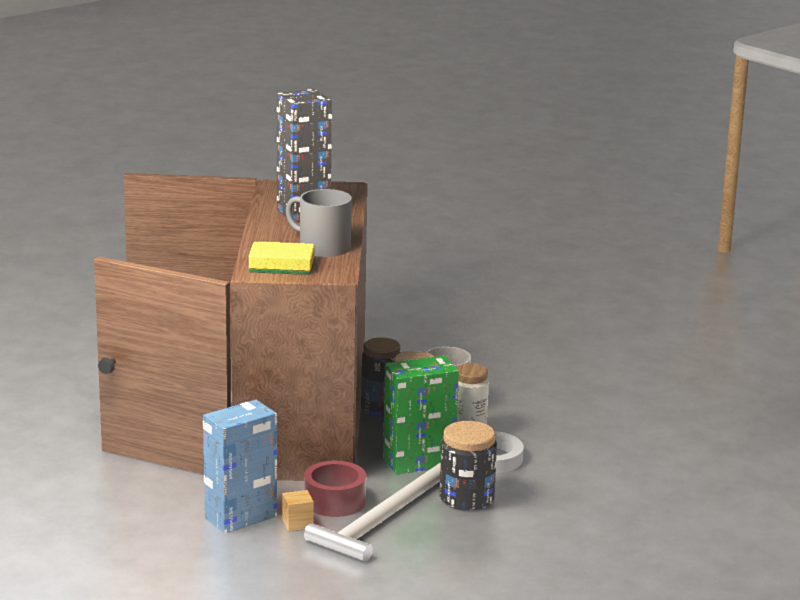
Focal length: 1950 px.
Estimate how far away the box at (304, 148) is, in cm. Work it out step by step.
True size ≈ 17.1 cm
Opposite edges: (304, 90), (304, 192)
Apparent size = 192 - 90 = 102 px
Depth = focal length * true size / apparent size = 1950 * 17.1 / 102 = 326.9 cm
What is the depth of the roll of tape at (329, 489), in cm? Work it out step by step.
True size ≈ 9.6 cm
Opposite edges: (304, 489), (365, 489)
Apparent size = 365 - 304 = 61 px
Depth = focal length * true size / apparent size = 1950 * 9.6 / 61 = 306.9 cm
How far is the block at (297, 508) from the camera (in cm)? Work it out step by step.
True size ≈ 5.9 cm
Opposite edges: (297, 491), (299, 529)
Apparent size = sqrt((299 - 297)^2 + (529 - 491)^2) = 38 px
Depth = focal length * true size / apparent size = 1950 * 5.9 / 38 = 302.8 cm
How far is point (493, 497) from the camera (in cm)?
312.7
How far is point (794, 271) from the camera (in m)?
4.093
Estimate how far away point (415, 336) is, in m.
3.737
